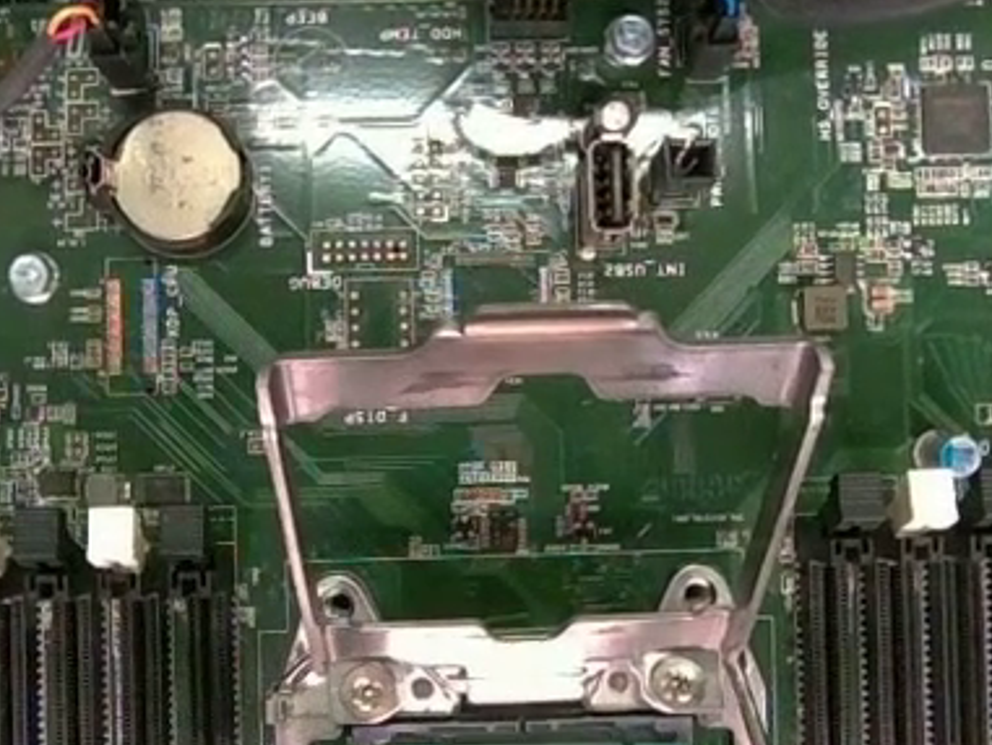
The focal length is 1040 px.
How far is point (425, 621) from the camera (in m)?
0.16
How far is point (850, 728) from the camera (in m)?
0.16
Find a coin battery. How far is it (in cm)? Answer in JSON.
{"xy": [183, 175], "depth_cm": 15.6}
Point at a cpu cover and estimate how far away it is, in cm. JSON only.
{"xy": [542, 360], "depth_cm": 10.9}
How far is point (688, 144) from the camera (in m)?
0.15
